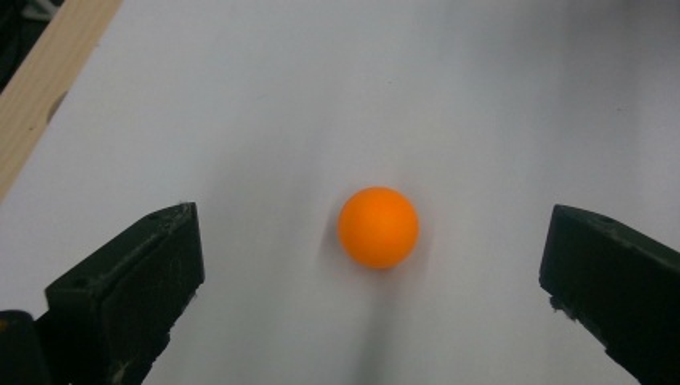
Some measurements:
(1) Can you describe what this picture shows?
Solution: An orange ball sits on a pale, smooth surface between two dark gripper fingers, with a strip of light wood at the upper left.
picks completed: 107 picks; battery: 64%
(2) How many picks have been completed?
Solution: 107 picks
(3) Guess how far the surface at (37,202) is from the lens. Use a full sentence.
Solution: The estimated depth of the surface at (37,202) from the camera is 23.8 cm.
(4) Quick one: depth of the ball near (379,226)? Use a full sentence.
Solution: From the lens, the ball near (379,226) is about 15.9 cm away.
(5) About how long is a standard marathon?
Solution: A standard marathon is about 42.2 kilometres long.
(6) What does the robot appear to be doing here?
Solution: It seems to be getting ready to grasp something lying between its open fingers.
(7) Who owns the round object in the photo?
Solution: I can't tell from the photo.
